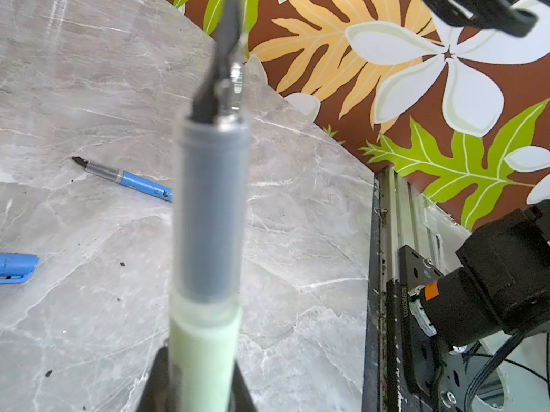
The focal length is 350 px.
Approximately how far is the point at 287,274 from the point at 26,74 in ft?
1.025

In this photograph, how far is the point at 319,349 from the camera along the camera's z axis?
1.114 ft

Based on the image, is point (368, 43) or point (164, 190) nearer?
point (164, 190)

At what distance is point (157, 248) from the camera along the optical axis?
28.2cm

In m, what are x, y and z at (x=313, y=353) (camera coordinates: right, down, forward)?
(0.028, 0.117, 0.332)

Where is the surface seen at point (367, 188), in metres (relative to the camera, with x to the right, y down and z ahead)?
(0.136, -0.029, 0.605)

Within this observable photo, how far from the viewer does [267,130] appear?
1.688 feet

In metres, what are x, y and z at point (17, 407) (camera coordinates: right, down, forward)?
(-0.135, 0.100, 0.170)

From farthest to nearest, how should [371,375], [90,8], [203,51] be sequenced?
[203,51], [90,8], [371,375]

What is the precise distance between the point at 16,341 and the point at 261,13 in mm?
595

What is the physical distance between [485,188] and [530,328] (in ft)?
1.198

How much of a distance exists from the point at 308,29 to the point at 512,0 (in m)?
0.529

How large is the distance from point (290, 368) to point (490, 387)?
0.921 ft

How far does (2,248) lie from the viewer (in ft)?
0.661

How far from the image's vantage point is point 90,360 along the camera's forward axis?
206 millimetres

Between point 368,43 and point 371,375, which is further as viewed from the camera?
point 368,43

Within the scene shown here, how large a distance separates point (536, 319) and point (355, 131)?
393mm

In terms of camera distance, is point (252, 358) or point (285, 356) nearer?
point (252, 358)

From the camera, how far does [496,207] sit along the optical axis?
0.703 m

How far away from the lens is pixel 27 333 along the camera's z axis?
0.189m

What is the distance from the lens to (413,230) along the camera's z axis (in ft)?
1.983

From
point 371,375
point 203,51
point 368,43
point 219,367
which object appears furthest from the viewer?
point 368,43

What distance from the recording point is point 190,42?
532mm
